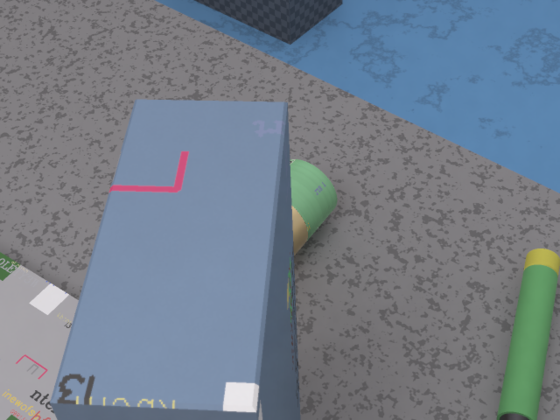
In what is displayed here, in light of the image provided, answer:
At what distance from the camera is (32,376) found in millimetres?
360

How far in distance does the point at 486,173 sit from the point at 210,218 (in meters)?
0.282

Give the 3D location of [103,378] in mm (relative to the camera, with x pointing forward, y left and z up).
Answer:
(165, 33, -32)

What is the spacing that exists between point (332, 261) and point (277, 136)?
20.8cm

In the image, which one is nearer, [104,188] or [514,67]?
[104,188]

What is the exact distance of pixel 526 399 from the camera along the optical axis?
342mm

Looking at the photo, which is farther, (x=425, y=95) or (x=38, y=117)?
(x=425, y=95)

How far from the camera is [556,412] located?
0.354m

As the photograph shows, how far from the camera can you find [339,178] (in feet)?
1.469

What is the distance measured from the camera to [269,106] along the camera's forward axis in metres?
0.217

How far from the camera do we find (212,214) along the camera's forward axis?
0.632ft

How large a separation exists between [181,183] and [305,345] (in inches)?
7.66

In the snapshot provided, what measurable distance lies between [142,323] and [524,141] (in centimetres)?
139.0

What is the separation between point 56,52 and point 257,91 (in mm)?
129

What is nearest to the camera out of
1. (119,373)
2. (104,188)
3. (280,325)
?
(119,373)

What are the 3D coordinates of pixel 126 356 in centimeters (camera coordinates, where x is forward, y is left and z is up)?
(16.9, 2.9, -2.8)

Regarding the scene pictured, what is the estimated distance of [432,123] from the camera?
1.523 meters

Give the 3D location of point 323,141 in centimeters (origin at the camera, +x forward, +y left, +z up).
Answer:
(46.7, -2.3, 3.7)

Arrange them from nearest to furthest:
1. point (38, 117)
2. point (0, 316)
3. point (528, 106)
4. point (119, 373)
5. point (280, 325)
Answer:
point (119, 373) → point (280, 325) → point (0, 316) → point (38, 117) → point (528, 106)

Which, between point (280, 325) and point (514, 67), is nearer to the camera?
point (280, 325)

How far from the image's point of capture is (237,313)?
6.87 inches

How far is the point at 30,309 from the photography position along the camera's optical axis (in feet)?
1.259

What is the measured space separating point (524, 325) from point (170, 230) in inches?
8.68
